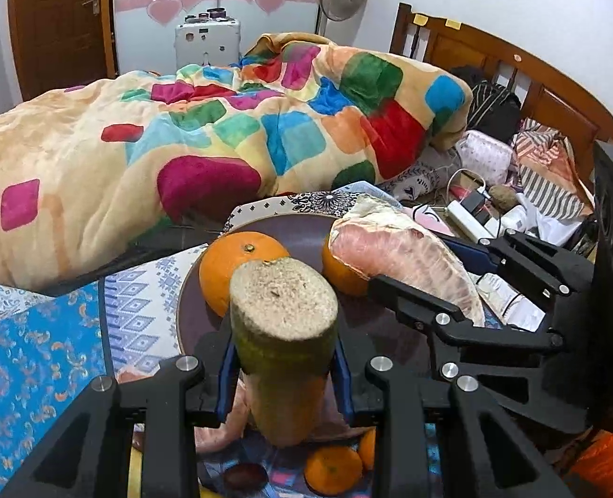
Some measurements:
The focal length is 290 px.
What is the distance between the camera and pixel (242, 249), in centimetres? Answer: 18 cm.
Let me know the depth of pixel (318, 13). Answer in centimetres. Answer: 156 cm.
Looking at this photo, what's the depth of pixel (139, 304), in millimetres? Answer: 206 mm.
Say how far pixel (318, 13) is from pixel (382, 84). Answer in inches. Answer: 65 in.
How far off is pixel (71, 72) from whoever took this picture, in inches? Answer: 55 in.
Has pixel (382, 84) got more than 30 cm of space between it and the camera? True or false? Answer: True.
